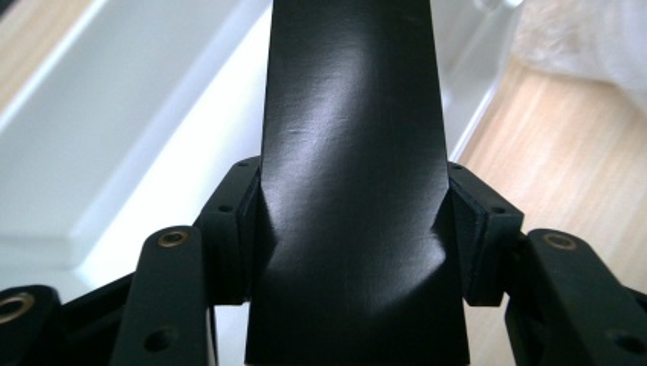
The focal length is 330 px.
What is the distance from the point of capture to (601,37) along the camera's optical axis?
0.228 meters

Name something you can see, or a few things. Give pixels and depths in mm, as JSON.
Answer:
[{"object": "tray", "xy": [115, 138], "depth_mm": 226}, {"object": "box", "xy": [351, 138], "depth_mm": 98}]

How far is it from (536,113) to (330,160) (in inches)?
7.55

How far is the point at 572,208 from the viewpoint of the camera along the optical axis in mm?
205

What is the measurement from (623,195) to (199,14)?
306mm

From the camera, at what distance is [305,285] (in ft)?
0.282

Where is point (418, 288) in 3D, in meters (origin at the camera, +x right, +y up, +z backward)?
(0.025, -0.027, -0.086)

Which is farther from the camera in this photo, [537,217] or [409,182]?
[537,217]

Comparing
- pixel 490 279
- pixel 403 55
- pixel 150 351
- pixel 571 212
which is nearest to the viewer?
pixel 150 351

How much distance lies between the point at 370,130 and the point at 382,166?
0.039 ft

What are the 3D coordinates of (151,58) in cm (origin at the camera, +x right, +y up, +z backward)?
(-11.5, 8.3, -22.0)

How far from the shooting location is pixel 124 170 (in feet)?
0.779

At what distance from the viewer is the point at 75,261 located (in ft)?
0.738

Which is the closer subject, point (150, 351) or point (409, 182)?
point (150, 351)

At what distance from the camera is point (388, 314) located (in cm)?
8.4

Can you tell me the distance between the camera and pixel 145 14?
0.201m

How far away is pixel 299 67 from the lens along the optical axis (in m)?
0.107

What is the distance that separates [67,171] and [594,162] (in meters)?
0.335
